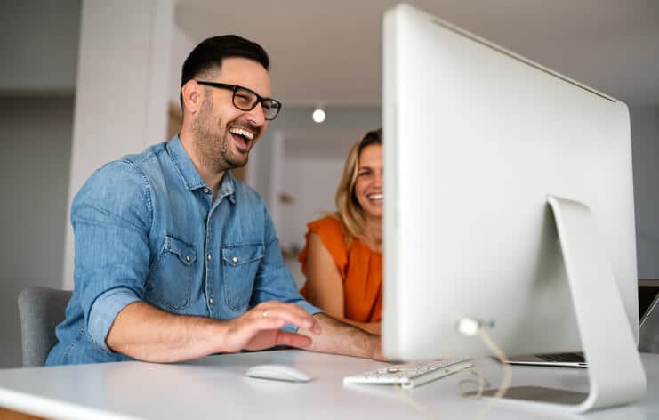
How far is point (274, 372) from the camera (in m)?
1.040
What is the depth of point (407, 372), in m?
1.099
